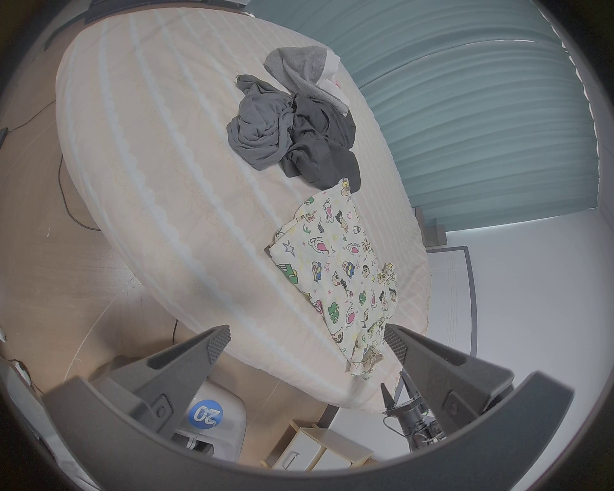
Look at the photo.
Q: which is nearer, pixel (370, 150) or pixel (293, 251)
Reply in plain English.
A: Comparing how far pixel (370, 150) and pixel (293, 251) are from the camera, the nearer is pixel (293, 251).
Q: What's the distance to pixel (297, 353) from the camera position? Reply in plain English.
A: Looking through the camera, pixel (297, 353) is about 11.7 inches away.
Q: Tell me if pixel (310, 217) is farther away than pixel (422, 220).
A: No.
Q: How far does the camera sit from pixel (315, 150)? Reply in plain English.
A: The range from the camera to pixel (315, 150) is 11.7 inches.
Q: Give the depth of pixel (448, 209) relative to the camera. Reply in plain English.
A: The estimated depth of pixel (448, 209) from the camera is 55.1 inches.
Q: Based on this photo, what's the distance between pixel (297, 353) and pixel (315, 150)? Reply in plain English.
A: Between pixel (297, 353) and pixel (315, 150), the distance is 15.9 inches.
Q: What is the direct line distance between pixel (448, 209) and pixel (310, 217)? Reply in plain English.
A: From pixel (448, 209) to pixel (310, 217) it is 73.4 inches.
